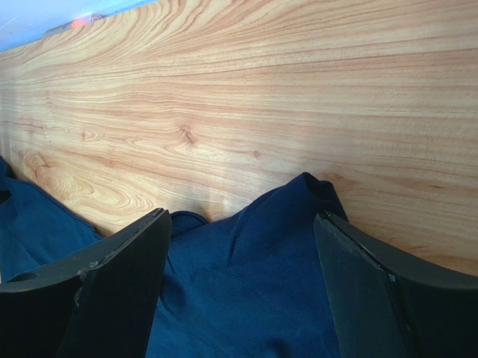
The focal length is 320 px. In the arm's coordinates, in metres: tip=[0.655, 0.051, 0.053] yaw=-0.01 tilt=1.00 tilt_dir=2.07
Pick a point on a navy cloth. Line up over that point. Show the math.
Navy cloth: pixel (44, 234)
Spot straight below the gripper: (266, 209)
Offset right in the picture ~ -0.342 m
Offset up in the picture ~ -0.064 m
Picture right, in the arm's axes = (cos(yaw), sin(yaw)) = (cos(-0.01), sin(-0.01)) = (1.000, -0.010)
Picture up, in the arm's axes = (-sin(yaw), cos(yaw)) = (0.010, 1.000)
Move = offset right * picture right + offset up * picture up = -0.342 * (1.000, -0.010) + (-0.064) * (0.010, 1.000) = (-0.343, -0.061) m
New position = tip + move = (0.655, 0.051) + (-0.343, -0.061) = (0.312, -0.010) m
Length of the move = sqrt((-0.343)**2 + (-0.061)**2) = 0.348 m
Already lined up (within 0.02 m)? 0.348 >= 0.02, so no
